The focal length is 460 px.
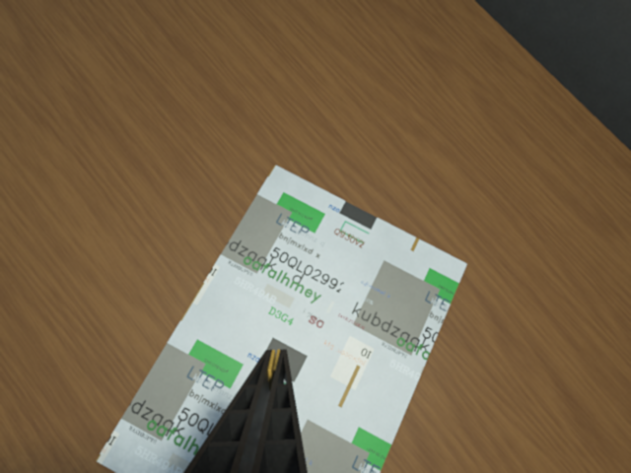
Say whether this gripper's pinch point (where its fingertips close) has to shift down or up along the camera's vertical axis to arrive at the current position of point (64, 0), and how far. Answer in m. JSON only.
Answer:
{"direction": "up", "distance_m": 0.294}

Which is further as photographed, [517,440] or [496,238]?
[496,238]

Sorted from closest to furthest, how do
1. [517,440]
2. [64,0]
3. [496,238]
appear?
[517,440] < [496,238] < [64,0]

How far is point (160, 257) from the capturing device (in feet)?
1.376

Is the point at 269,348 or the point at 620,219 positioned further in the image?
the point at 620,219

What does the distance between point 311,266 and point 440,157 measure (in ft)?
0.585

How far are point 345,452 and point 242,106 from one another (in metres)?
0.339

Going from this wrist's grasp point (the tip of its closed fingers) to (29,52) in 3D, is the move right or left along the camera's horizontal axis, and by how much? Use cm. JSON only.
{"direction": "left", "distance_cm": 27.4}

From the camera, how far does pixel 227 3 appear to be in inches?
19.90

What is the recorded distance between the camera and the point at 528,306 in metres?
0.439

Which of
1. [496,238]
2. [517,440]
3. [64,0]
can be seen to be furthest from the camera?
[64,0]

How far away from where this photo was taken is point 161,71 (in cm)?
47.4

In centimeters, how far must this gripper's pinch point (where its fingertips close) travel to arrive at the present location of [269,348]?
24.2

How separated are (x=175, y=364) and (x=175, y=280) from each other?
0.239 feet

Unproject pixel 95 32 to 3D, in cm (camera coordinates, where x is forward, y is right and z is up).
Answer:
(48.0, -22.8, 21.2)

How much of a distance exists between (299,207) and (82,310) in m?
0.213

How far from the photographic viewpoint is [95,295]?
0.405m

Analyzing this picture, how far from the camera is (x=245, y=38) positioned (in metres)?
0.495

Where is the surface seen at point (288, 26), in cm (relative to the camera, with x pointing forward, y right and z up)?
(50.5, -3.0, 23.0)

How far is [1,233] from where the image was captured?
41.2 cm

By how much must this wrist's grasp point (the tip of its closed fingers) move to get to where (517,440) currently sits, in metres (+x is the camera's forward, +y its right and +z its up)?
(0.233, 0.190, -0.133)

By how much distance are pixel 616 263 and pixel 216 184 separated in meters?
0.403

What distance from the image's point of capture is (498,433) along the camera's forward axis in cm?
40.4

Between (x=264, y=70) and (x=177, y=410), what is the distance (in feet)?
1.117

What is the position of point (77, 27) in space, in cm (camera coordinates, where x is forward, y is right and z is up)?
(47.9, -24.7, 21.7)

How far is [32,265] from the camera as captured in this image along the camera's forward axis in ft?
1.334
